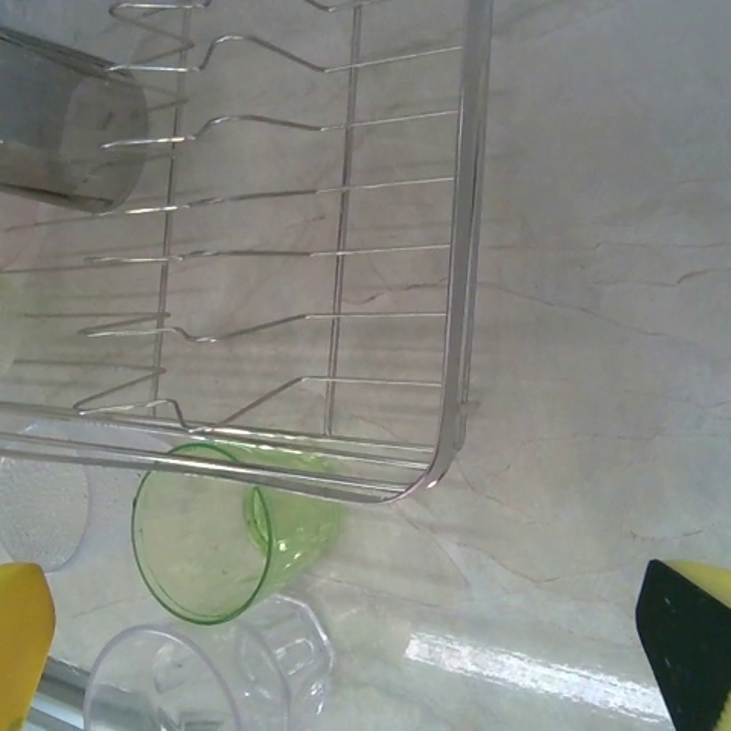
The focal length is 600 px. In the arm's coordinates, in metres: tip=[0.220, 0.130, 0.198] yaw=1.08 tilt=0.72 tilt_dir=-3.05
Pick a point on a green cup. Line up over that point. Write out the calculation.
Green cup: at (248, 547)
Spot straight below the gripper: (529, 493)
Gap right in the picture ≈ -0.149 m
Gap up in the picture ≈ -0.033 m
Picture right, in the arm's axes = (cos(yaw), sin(yaw)) = (cos(1.08), sin(1.08)) = (0.471, 0.882)
Picture up, in the arm's axes = (-sin(yaw), cos(yaw)) = (-0.882, 0.471)
Move = gap right × picture right + gap up × picture up = -0.149 × (0.471, 0.882) + (-0.033) × (-0.882, 0.471) = (-0.041, -0.147) m
Target = tip + move = (0.220, 0.130) + (-0.041, -0.147) = (0.179, -0.017) m
Length of the move = √((-0.041)² + (-0.147)²) = 0.153 m
Lined up already (within 0.02 m)? 0.153 ≥ 0.02, so no
